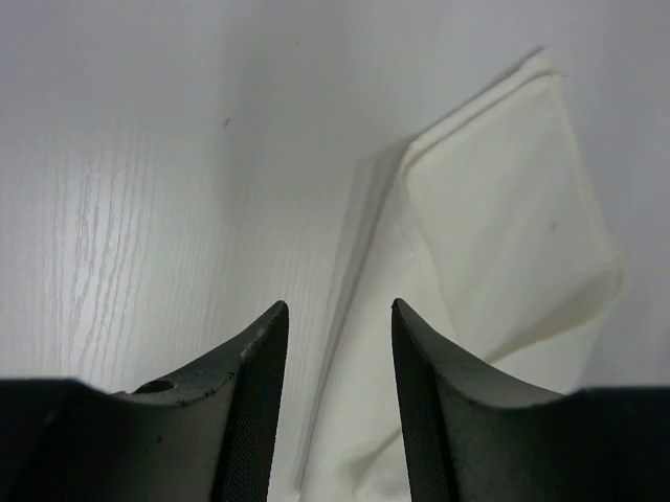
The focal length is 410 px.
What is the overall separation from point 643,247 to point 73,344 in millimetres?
435

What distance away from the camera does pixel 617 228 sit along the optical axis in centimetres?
33.7

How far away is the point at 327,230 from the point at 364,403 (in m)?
0.13

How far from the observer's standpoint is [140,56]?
7.62 inches

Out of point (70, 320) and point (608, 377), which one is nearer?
point (70, 320)

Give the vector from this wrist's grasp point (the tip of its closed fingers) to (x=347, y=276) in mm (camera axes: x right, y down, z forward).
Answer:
(6, -4, 114)

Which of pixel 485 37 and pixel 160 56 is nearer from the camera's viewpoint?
pixel 160 56

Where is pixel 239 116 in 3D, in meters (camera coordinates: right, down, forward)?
(-0.054, -0.072, 0.216)

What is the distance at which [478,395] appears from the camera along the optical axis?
66mm

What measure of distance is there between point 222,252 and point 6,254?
102 millimetres

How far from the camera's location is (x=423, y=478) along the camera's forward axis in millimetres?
91

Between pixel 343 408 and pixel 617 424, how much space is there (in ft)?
0.91

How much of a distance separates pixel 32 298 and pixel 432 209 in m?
0.23

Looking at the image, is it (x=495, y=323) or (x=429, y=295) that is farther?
(x=495, y=323)

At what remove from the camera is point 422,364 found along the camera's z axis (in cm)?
9.0

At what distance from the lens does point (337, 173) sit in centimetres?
24.3

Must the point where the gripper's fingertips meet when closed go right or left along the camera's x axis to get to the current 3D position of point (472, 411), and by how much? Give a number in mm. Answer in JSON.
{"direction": "right", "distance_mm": 20}

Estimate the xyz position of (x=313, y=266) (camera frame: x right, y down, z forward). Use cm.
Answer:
(-1.7, 0.8, 25.4)

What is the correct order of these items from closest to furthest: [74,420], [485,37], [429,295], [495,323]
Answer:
[74,420], [485,37], [429,295], [495,323]

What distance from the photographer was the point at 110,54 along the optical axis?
7.46 inches

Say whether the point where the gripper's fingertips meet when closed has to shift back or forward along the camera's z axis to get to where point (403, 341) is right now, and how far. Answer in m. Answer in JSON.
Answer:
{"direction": "back", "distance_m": 0.032}

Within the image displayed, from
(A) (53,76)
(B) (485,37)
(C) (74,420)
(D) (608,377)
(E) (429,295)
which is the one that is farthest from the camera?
(D) (608,377)

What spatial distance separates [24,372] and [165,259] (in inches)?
3.68

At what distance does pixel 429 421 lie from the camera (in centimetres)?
8.4

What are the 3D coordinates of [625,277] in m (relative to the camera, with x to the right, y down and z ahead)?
(0.251, 0.022, 0.359)

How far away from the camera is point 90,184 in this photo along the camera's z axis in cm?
20.1

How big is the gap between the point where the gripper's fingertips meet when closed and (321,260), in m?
0.11
